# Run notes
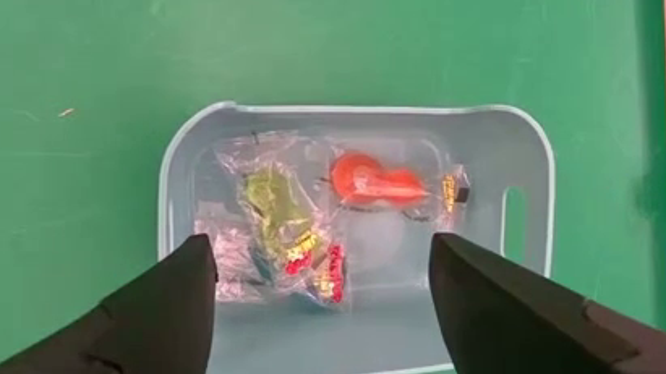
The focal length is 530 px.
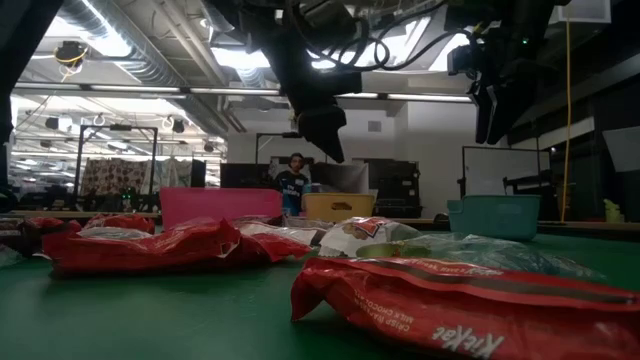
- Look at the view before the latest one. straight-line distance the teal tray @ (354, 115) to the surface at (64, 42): 13 centimeters
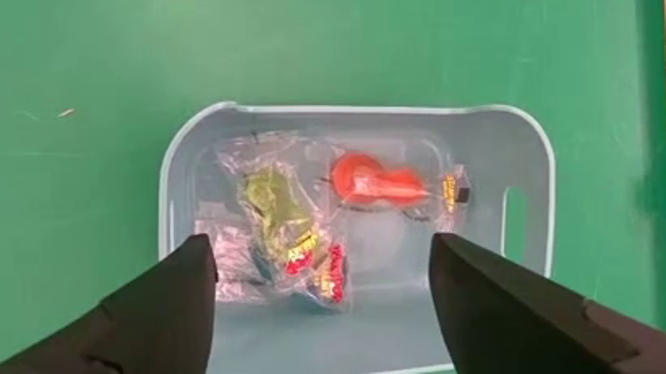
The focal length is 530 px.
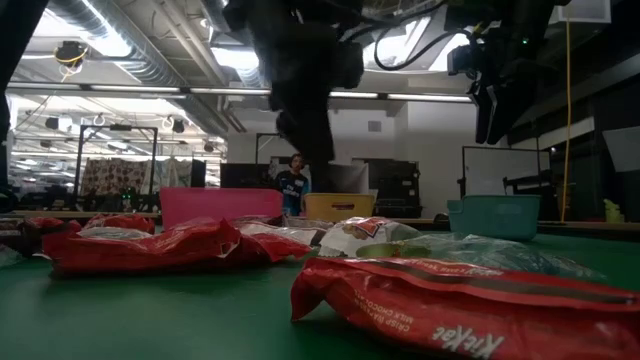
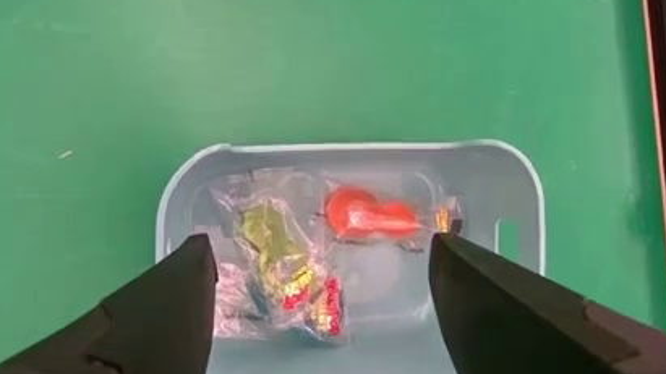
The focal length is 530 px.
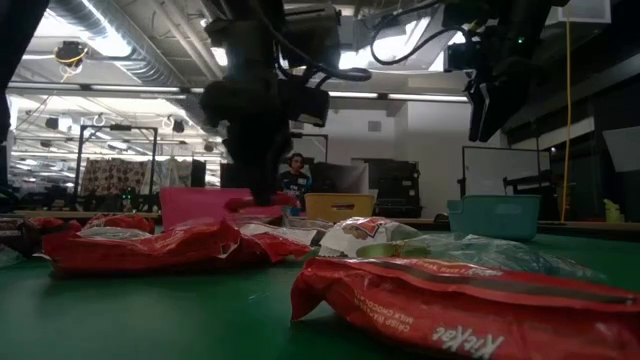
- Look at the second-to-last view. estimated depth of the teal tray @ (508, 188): 23 centimeters
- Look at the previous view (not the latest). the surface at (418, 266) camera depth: 27 centimeters
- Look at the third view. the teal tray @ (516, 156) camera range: 23 centimeters
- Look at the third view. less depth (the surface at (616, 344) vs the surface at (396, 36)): the surface at (616, 344)
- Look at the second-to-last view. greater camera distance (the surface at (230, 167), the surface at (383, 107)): the surface at (383, 107)
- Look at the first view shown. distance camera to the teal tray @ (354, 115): 22 centimeters
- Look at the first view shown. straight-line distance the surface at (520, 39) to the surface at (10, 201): 26 centimeters
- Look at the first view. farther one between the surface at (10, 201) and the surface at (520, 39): the surface at (520, 39)
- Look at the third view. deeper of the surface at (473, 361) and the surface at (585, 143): the surface at (585, 143)
